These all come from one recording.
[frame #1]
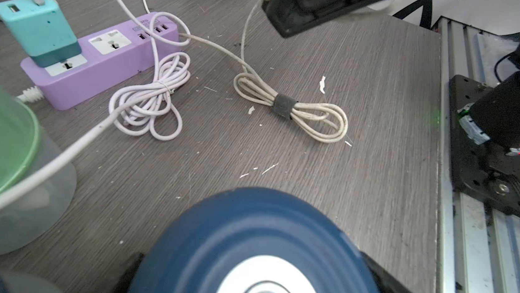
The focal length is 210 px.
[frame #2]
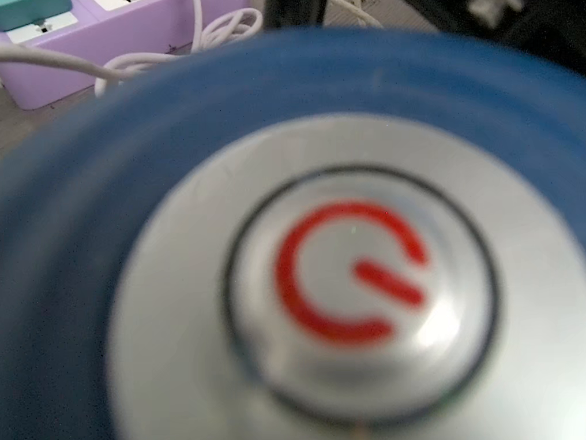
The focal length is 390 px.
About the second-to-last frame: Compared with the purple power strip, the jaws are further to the right in the image.
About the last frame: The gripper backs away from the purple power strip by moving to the right.
